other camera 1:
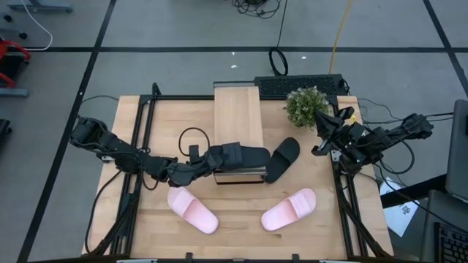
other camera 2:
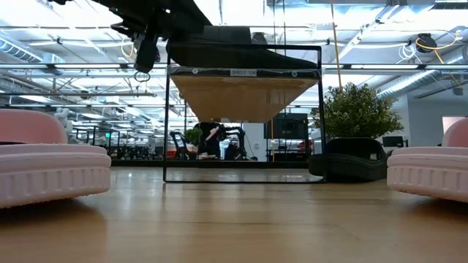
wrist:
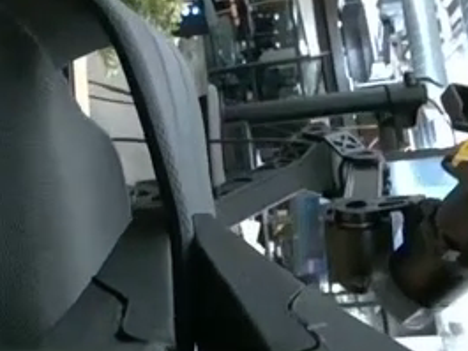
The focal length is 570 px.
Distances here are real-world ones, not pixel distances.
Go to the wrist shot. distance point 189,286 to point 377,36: 16.1 feet
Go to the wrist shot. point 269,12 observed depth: 15.3 feet
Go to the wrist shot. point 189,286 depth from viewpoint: 0.3 feet
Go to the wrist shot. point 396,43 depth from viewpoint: 15.3 feet
